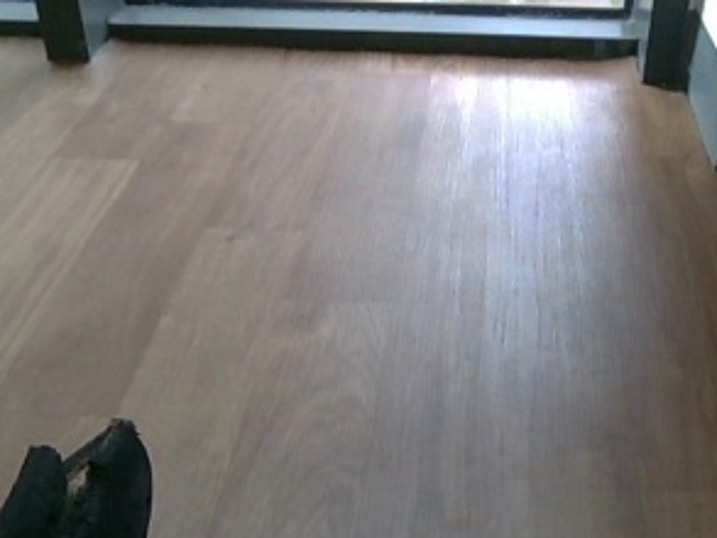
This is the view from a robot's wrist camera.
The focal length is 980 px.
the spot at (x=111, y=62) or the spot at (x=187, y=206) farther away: the spot at (x=111, y=62)
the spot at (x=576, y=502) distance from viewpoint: 693 mm
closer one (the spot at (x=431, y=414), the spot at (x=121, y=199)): the spot at (x=431, y=414)
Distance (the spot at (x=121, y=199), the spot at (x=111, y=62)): 447 mm
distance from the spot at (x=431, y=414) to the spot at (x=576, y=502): 138 mm
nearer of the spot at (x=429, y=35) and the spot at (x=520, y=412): the spot at (x=520, y=412)
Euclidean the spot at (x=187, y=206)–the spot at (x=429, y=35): 552 mm
